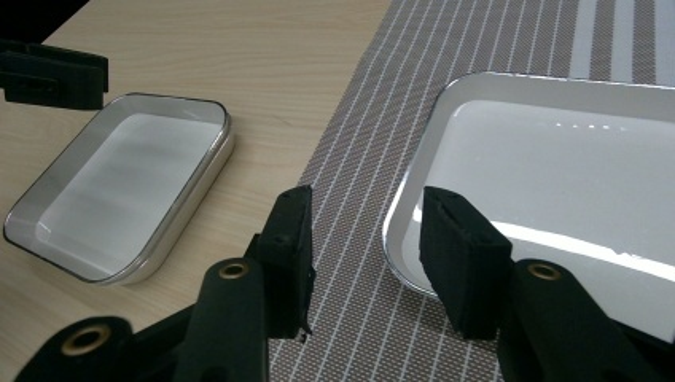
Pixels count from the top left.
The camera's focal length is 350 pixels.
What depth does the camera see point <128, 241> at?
It's about 24.4 cm away.
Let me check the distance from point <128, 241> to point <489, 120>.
The distance is about 26.2 cm.
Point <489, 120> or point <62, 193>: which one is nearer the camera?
Pretty sure it's point <489, 120>.
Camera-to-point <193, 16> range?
41.7 cm.
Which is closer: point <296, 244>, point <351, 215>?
Point <296, 244>.
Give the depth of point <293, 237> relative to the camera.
It's 7.3 cm away.
